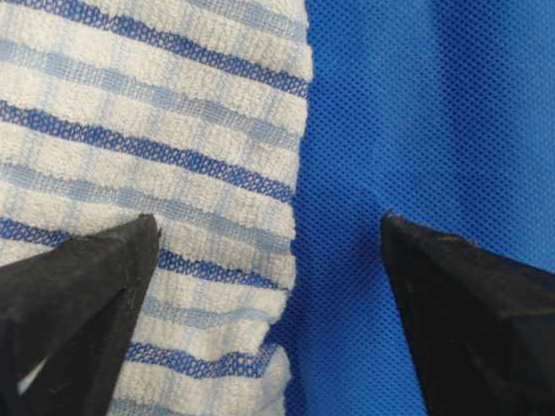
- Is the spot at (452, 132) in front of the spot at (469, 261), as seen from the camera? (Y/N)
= N
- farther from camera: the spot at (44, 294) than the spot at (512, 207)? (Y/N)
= N
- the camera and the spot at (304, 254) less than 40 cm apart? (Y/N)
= Y
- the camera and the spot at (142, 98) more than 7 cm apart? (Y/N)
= Y
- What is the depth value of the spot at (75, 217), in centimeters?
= 16.6
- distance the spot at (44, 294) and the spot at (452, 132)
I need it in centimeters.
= 12.0
